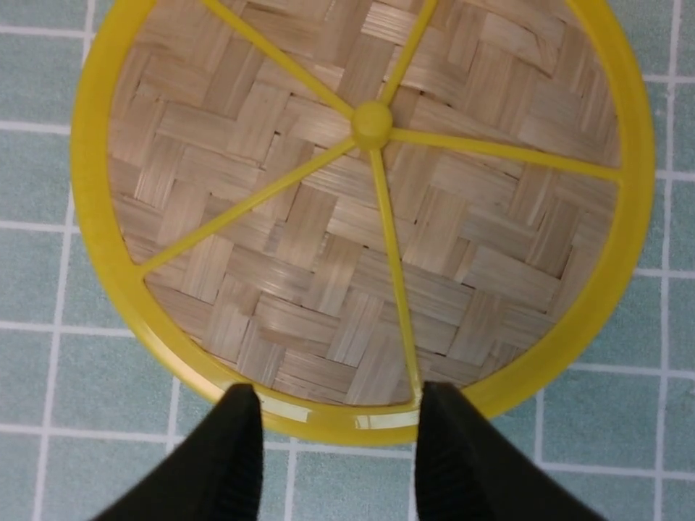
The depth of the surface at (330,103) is 25.1 centimetres.
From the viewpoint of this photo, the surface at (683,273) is 27.1 centimetres away.
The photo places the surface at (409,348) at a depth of 24.5 centimetres.
